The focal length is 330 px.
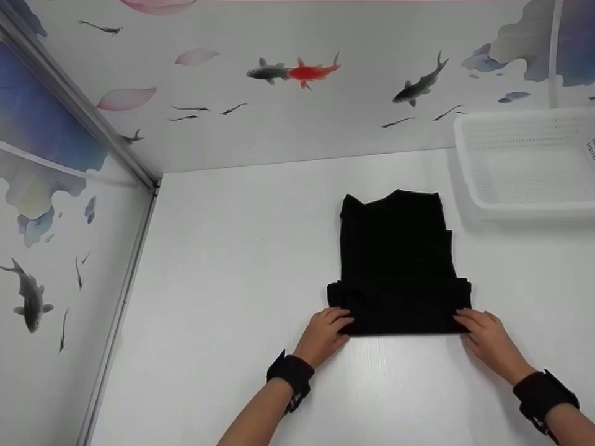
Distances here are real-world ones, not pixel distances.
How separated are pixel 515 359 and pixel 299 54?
0.666 meters

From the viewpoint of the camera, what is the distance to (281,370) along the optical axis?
536 millimetres

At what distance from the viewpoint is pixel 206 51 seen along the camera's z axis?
25.62 inches

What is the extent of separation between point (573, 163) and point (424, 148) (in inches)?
13.52

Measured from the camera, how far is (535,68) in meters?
0.649

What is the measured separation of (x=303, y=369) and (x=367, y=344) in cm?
15.4

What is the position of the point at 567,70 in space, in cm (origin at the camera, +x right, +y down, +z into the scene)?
(56.8, -32.0, 65.2)

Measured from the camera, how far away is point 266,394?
491 millimetres

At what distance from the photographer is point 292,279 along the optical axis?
72.5cm

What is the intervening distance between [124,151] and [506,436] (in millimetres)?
1007

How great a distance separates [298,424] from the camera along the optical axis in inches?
23.10

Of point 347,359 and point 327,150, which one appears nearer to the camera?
point 347,359

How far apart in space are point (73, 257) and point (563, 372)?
0.973 m

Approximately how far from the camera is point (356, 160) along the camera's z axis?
86.9 centimetres

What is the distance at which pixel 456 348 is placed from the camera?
23.89 inches

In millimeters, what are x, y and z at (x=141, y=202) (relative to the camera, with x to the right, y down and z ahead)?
(-435, -59, 957)

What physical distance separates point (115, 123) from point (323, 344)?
69.1 cm

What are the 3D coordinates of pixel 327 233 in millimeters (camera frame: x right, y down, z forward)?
(71, 25, 769)

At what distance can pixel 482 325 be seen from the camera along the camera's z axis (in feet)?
1.802
